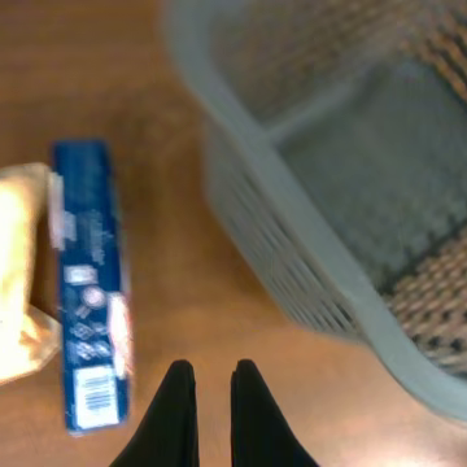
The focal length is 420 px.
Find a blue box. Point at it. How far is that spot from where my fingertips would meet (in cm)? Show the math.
Where the fingertips would meet: pixel (228, 383), depth ≈ 9.5 cm
Blue box: pixel (82, 209), depth ≈ 39.4 cm
Forward = object depth - fingertip depth = 39.4 - 9.5 = 29.9 cm
Right of the fingertips ≈ -13.9 cm
Down from the fingertips ≈ -5.7 cm
Straight-line distance = √(forward² + right² + down²) = √(29.9² + (-13.9)² + (-5.7)²) = 33.5 cm
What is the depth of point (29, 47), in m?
0.512
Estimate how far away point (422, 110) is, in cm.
54.2
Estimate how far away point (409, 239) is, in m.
0.491
